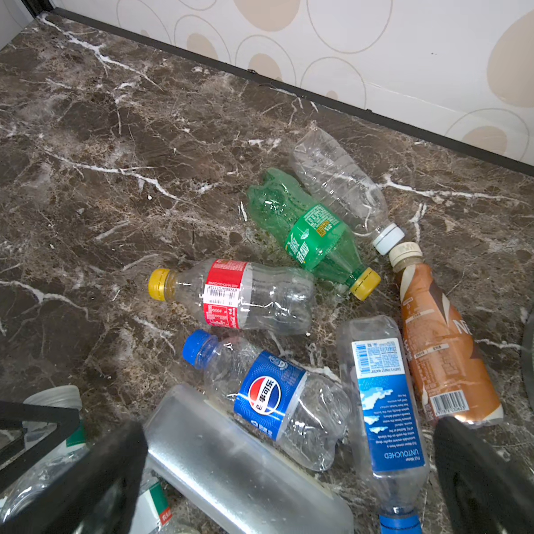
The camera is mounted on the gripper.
After a horizontal flip (left swapped with right), which half of the image would the brown bottle @ [454, 390] be in, right or left? Return JSON.
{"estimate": "left"}
If my eyes are on the green bottle @ [314, 236] and I'm where the camera is, should I glance left or right to spot the brown bottle @ [454, 390]? Return JSON.
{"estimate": "right"}
If the photo were rotated 90 degrees clockwise, which would be further right: the brown bottle @ [454, 390] or the green bottle @ [314, 236]? Return JSON.
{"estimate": "the green bottle"}
